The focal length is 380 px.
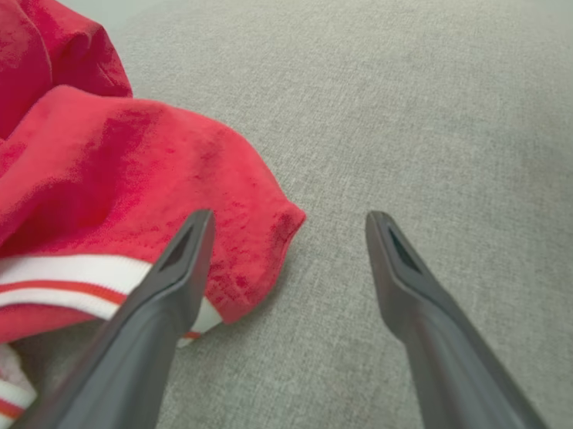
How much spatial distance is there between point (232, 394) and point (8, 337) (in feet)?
0.22

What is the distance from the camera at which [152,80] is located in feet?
0.93

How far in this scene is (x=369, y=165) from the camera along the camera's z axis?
7.64 inches

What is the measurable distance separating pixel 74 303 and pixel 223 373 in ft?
0.17

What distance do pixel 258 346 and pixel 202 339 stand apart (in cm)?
2.0

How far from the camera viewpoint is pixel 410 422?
11.6 cm

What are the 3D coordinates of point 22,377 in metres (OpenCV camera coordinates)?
(-0.082, 0.051, 0.113)

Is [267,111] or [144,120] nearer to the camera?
[144,120]

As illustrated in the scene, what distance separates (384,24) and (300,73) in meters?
0.12

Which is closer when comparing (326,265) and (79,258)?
(79,258)

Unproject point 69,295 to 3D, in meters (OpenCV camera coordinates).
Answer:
(-0.058, 0.022, 0.099)

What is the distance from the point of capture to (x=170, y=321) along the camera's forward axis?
0.08 metres

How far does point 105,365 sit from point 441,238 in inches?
5.55

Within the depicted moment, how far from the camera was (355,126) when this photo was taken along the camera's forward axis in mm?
218

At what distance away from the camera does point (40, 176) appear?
0.10 meters

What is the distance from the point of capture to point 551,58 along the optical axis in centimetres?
27.2

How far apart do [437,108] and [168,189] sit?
181 mm

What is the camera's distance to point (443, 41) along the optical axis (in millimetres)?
297

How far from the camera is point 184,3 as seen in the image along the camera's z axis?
462 mm

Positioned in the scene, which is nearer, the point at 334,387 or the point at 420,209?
the point at 334,387

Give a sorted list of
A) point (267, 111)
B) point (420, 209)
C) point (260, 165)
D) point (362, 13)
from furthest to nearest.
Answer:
1. point (362, 13)
2. point (267, 111)
3. point (420, 209)
4. point (260, 165)

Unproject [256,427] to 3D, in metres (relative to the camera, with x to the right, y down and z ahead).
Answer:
(-0.009, 0.063, 0.113)

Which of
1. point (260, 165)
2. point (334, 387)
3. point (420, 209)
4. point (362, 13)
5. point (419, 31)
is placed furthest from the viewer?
point (362, 13)
